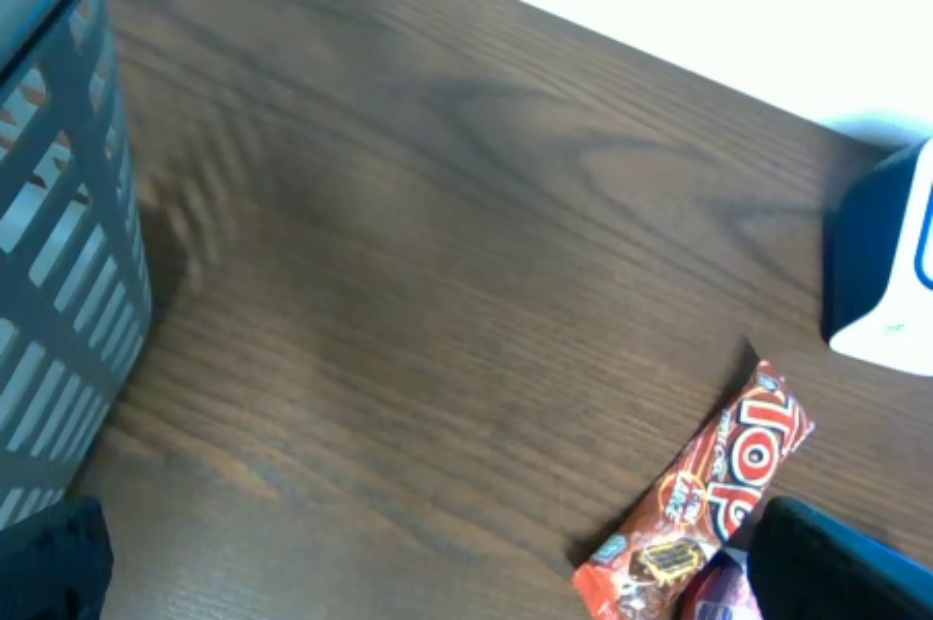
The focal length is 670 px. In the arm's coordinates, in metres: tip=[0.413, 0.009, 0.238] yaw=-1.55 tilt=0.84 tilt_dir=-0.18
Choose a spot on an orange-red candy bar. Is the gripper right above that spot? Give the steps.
Orange-red candy bar: at (702, 499)
Spot straight below the gripper: (309, 544)
Error right in the picture: about 0.199 m
Error up in the picture: about 0.024 m
Picture right, in the arm's axes = (cos(yaw), sin(yaw)) = (cos(-1.55), sin(-1.55)) = (0.021, -1.000)
Picture up, in the arm's axes = (-sin(yaw), cos(yaw)) = (1.000, 0.021)
Move = error right * picture right + error up * picture up = 0.199 * (0.021, -1.000) + 0.024 * (1.000, 0.021) = (0.028, -0.198) m
Target = tip + move = (0.413, 0.009) + (0.028, -0.198) = (0.441, -0.189) m
Length of the move = sqrt(0.028^2 + (-0.198)^2) = 0.200 m
Lined up (within 0.02 m)? 0.200 >= 0.02, so no
